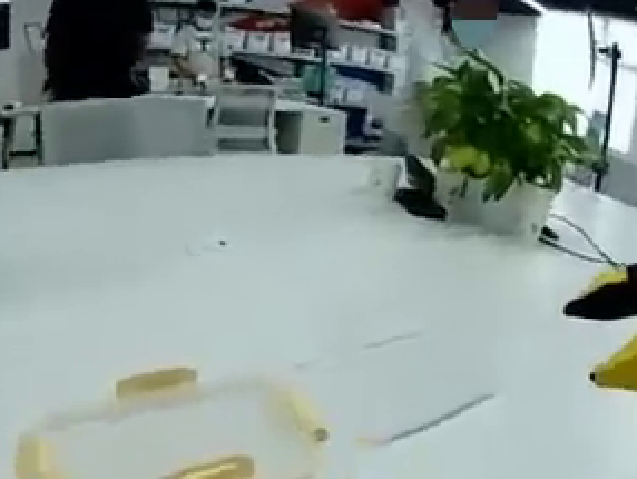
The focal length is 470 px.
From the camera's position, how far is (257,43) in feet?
18.265

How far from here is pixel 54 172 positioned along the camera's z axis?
92.0cm

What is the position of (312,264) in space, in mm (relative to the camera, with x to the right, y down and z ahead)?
(-7, 31, 608)

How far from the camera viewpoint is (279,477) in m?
0.273

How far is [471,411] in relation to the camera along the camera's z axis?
1.208 ft

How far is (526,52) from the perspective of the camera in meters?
5.881

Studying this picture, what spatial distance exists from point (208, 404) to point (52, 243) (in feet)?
1.237

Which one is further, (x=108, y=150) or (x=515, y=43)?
(x=515, y=43)

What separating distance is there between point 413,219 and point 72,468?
2.402 feet

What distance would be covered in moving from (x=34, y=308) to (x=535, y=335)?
21.96 inches

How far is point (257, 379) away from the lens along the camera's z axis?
366mm

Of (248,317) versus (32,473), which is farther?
(248,317)

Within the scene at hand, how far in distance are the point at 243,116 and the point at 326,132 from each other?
2.172 feet

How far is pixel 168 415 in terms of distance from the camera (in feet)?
1.009

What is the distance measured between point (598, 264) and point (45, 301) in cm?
93.9

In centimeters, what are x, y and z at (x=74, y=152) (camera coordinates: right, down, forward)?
(-60.2, -23.2, 105.9)

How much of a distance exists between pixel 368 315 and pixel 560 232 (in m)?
0.711

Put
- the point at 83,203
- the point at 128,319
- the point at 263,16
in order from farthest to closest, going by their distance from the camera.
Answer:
1. the point at 263,16
2. the point at 83,203
3. the point at 128,319

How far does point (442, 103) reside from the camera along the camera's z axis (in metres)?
0.893

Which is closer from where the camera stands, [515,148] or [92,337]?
[92,337]

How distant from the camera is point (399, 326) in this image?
1.593ft

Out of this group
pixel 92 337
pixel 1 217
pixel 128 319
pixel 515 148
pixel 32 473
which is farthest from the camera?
pixel 515 148

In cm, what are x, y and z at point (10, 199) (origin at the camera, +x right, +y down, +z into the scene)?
(-55.4, -8.5, 72.3)
